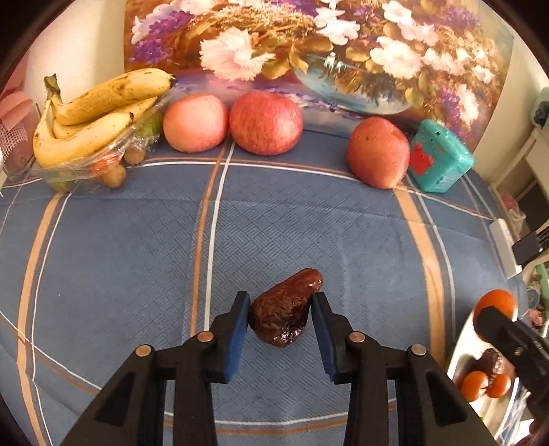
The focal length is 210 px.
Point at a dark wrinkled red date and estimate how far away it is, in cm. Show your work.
Location: (279, 315)
Edge pixels: (262, 293), (308, 313)
Size in pixels = √((308 − 262)² + (313 − 293)²) = 50 px
Actual size ≈ 2.9 cm
Depth = focal length × actual size ÷ size in pixels = 210 × 2.9 ÷ 50 = 12.2 cm
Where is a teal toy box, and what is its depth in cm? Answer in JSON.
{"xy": [439, 158], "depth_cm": 19.6}
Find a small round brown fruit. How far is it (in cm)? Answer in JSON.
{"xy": [115, 177], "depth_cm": 15.9}
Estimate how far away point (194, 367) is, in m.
0.061
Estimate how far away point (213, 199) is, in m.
0.176
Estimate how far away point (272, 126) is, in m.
0.181
